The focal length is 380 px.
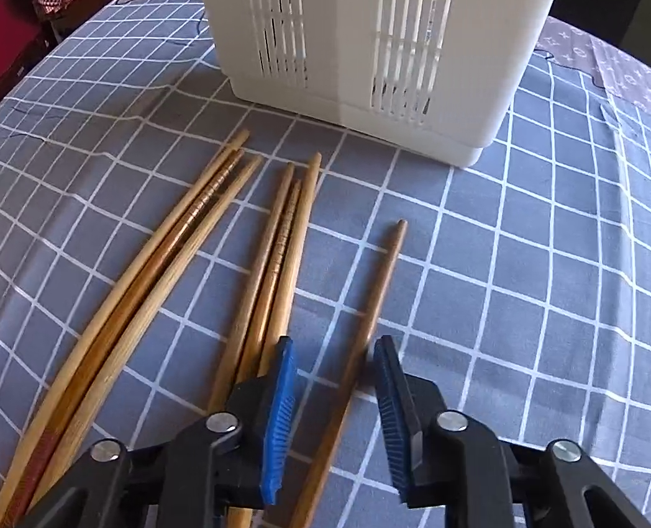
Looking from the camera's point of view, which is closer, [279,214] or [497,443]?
[497,443]

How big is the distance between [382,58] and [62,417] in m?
0.186

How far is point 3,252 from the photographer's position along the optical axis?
152 millimetres

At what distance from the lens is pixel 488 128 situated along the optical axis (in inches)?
5.33

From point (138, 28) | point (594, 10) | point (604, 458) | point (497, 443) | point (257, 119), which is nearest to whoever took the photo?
point (497, 443)

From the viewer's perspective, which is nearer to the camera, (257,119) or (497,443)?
(497,443)

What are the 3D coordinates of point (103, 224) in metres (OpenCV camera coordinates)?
(-0.103, -0.018, 0.156)

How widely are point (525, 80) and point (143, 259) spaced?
0.234m

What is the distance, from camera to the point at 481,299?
0.137 meters

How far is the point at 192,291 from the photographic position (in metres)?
0.141

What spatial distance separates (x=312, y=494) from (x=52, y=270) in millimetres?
148

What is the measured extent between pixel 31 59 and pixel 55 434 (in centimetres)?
145.4

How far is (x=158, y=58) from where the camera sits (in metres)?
0.213

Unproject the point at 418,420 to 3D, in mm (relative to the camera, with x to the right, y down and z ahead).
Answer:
(21, 35, 79)

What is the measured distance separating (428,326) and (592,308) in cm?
7.6

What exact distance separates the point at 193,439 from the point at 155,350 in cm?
6.9

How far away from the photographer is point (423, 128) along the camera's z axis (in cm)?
15.1

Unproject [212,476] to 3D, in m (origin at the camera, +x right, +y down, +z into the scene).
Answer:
(-0.022, 0.041, 0.064)

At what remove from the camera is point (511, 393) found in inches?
4.77

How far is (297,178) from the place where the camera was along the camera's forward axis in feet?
0.534

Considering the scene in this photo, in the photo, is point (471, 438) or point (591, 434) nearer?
point (471, 438)

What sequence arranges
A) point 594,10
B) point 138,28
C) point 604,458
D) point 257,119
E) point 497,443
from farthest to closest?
1. point 594,10
2. point 138,28
3. point 257,119
4. point 604,458
5. point 497,443

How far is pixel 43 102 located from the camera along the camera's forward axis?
0.676 ft
